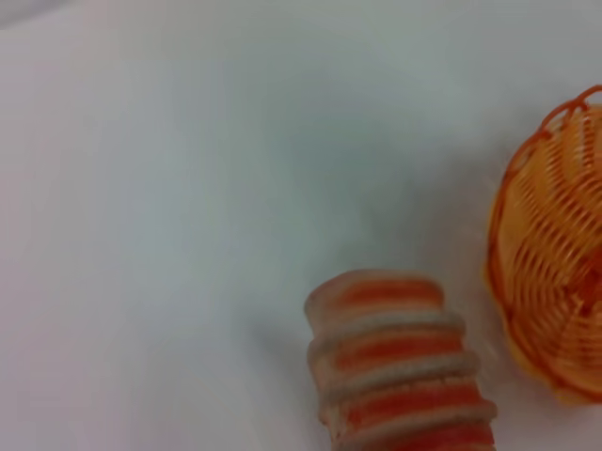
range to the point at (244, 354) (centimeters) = 25.5
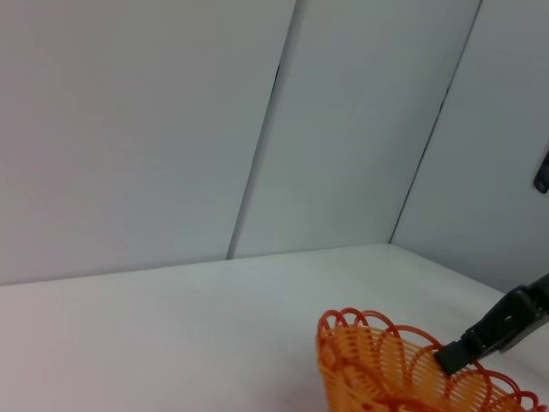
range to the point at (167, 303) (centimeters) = 46.4
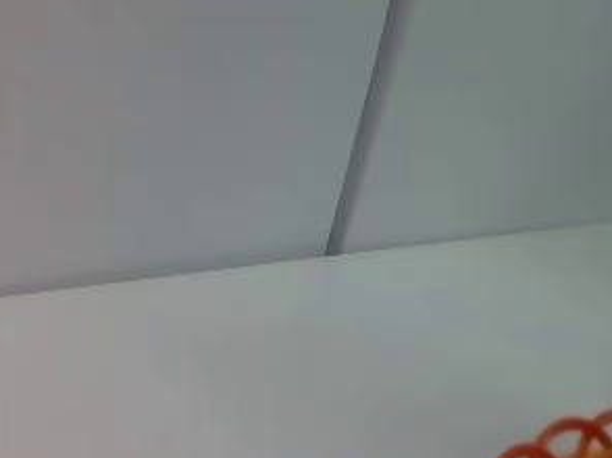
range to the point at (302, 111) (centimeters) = 55.3
